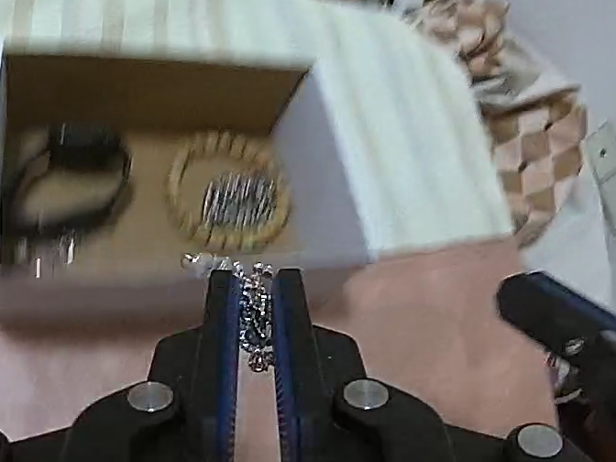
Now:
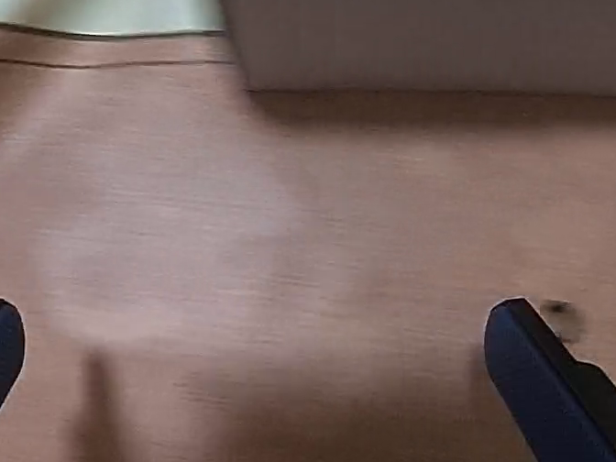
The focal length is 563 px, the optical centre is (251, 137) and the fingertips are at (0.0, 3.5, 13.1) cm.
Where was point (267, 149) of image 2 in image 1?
[15, 357]
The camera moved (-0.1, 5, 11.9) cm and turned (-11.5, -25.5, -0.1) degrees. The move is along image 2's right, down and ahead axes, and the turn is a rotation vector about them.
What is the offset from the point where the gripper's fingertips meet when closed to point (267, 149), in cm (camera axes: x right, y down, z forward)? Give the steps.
Match in image 1: (15, 357)
Lens distortion: too large to triangulate
Depth ≈ 16.5 cm
Right of the camera = (x - centre x) * depth / focal length = (267 - 251) * 16.5 / 563 = 0.5 cm
Down from the camera = (y - centre y) * depth / focal length = (149 - 137) * 16.5 / 563 = 0.4 cm
Offset = (right, down, depth) - fingertips = (0.5, 0.4, 16.5) - (0.0, 3.5, 13.1) = (0.5, -3.1, 3.4) cm
Between the fingers? no
